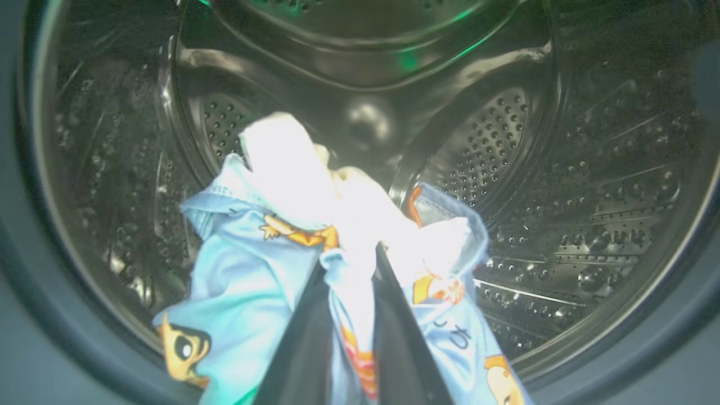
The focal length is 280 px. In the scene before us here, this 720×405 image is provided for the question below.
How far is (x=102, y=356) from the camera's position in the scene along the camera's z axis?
138 mm

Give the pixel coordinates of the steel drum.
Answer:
[562, 169]
